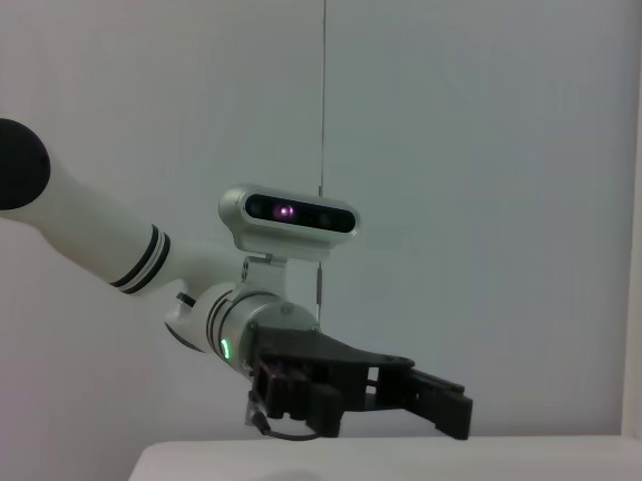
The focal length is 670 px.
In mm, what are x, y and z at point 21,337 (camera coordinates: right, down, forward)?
(-314, 102, 725)

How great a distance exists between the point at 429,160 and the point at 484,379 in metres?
0.258

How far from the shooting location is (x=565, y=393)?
0.785m

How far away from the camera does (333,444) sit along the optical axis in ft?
2.371

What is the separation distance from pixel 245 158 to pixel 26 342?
301 millimetres

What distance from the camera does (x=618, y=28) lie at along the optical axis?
753 millimetres

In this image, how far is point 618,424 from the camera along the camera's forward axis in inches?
31.25

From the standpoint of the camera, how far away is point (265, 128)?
733 millimetres

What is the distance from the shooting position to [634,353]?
77.8cm

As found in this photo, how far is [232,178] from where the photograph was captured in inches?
28.88

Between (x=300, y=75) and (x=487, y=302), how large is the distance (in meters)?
0.331

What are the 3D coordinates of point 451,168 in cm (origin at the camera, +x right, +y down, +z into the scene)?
(14.7, -8.1, 75.4)

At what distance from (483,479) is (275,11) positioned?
521mm

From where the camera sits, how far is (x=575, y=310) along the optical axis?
779 millimetres

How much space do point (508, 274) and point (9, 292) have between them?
54.2 cm

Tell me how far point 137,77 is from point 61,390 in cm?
34.2

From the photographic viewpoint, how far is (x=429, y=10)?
735mm

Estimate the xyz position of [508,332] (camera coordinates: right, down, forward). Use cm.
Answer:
(21.6, 10.6, 77.4)
